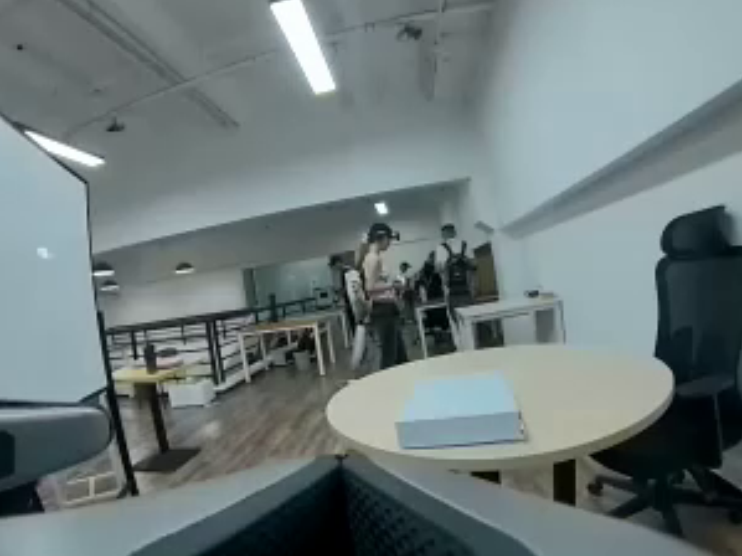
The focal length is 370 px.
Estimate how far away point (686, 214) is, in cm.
113.0
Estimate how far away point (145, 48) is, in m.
2.739
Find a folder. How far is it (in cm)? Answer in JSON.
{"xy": [460, 413], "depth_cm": 70.5}
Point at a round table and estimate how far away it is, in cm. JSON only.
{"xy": [604, 388], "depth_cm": 79.6}
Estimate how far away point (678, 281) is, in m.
1.172
